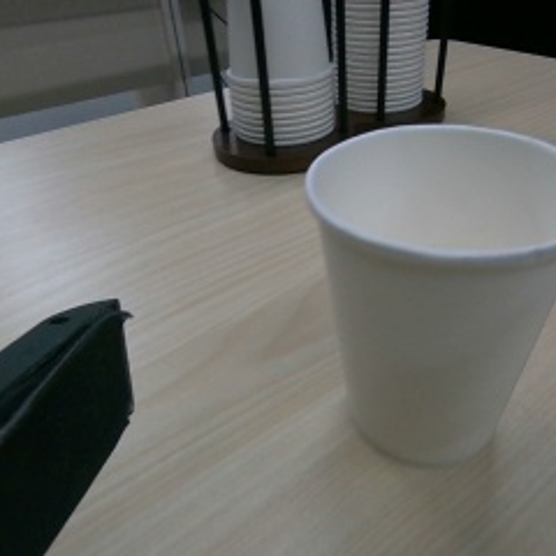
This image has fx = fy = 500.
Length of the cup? The maximum extent of the cup is roughly 0.100 meters.
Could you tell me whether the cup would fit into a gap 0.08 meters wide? yes
